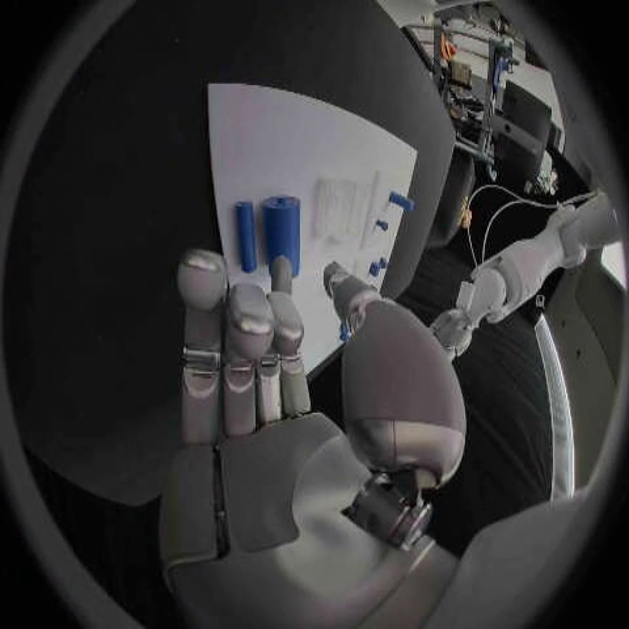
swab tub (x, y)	Not in the image
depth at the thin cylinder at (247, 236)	0.137 meters
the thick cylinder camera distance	0.140 meters
